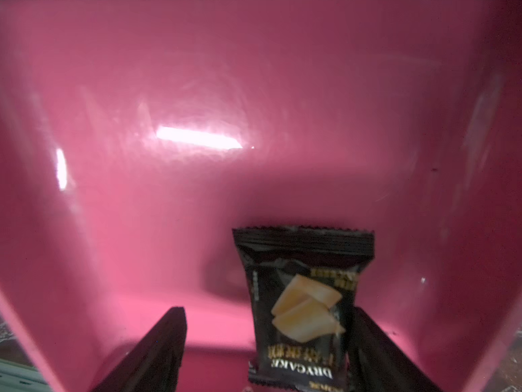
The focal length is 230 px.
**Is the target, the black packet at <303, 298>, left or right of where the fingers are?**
right

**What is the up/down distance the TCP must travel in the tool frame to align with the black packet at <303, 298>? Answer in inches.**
up by 0.7 inches

